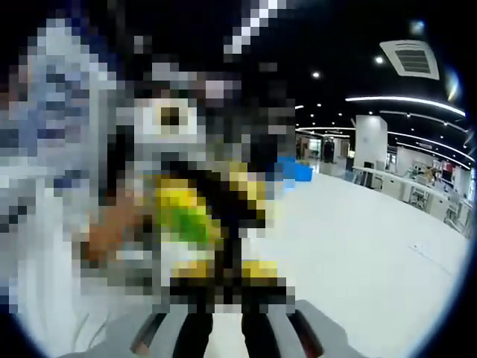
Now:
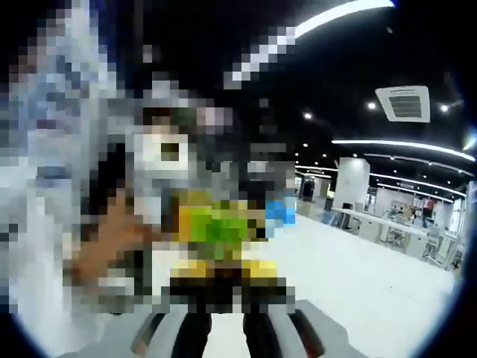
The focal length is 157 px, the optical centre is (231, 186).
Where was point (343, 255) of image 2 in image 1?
[364, 211]
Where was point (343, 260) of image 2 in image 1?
[364, 216]
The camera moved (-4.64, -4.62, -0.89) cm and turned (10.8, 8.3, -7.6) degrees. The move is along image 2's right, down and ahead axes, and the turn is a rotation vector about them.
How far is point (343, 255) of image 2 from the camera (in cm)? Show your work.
Match in image 1: (364, 211)
Lens distortion: too large to triangulate
Depth by eye ≈ 52.8 cm
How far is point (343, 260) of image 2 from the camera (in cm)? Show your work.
Match in image 1: (364, 216)
Lens distortion: too large to triangulate
Depth by eye ≈ 47.6 cm
